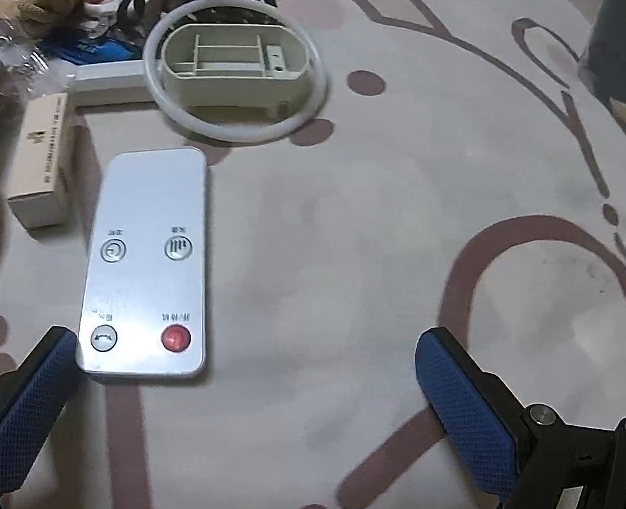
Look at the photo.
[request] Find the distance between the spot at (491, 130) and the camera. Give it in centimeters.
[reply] around 17.6 centimeters
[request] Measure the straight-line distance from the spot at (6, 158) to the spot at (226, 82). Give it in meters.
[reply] around 0.102 meters
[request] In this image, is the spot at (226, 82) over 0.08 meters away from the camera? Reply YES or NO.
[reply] YES
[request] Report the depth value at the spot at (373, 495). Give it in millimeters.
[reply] around 96 millimeters
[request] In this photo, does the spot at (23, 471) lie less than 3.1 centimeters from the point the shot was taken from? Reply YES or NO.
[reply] NO
